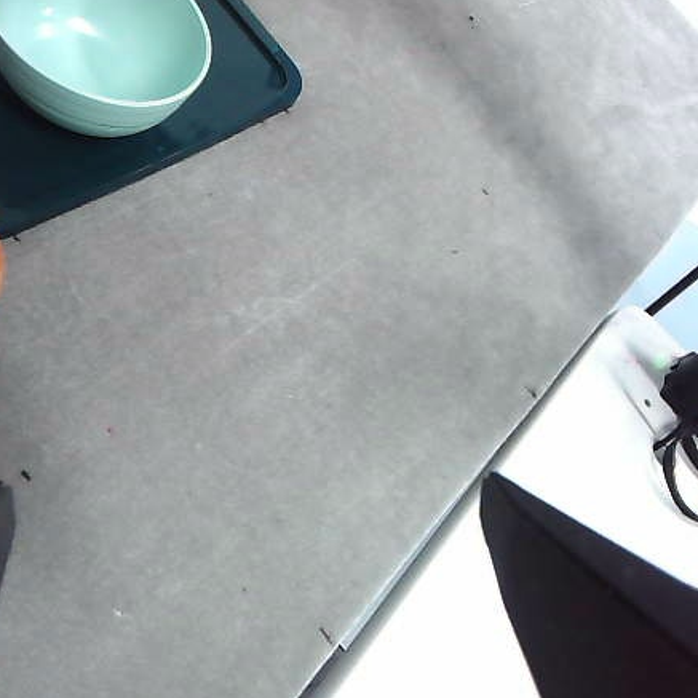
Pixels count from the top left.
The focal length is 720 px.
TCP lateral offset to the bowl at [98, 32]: Left by 0.093 metres
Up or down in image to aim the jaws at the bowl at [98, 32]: Up
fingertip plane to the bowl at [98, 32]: 0.368 metres
